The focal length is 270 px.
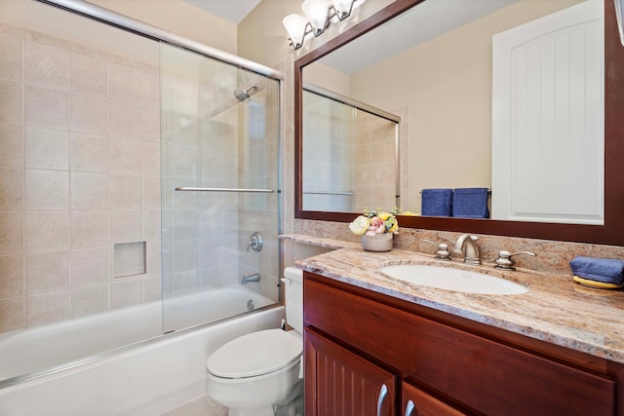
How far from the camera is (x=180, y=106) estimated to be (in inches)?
67.6

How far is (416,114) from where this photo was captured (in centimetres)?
121

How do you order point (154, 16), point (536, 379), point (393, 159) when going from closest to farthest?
point (536, 379), point (393, 159), point (154, 16)

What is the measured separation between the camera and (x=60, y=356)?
161 cm

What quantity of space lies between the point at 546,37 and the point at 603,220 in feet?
1.94

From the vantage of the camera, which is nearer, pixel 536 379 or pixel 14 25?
pixel 536 379

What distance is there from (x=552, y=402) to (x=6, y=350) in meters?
2.36

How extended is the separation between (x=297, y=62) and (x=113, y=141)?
4.49ft

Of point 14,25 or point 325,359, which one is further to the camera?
point 14,25

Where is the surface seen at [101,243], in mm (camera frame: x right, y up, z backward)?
(-1431, -239, -1863)

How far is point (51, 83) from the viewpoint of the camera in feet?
5.51

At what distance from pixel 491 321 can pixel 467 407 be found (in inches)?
8.1

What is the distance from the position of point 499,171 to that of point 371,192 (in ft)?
1.85

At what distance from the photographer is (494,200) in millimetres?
985

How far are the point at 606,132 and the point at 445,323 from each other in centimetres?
73

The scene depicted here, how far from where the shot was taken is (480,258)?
979mm

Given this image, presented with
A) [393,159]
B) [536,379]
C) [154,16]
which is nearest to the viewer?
[536,379]

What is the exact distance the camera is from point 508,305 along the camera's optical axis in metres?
0.59

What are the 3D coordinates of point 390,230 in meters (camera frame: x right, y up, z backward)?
(0.34, -0.10, -1.20)

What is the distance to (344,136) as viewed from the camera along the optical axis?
156cm

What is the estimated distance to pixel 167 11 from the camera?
6.79 feet

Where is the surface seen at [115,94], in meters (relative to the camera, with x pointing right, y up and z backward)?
(-1.35, 0.78, -1.88)

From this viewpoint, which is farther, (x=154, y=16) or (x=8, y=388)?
(x=154, y=16)
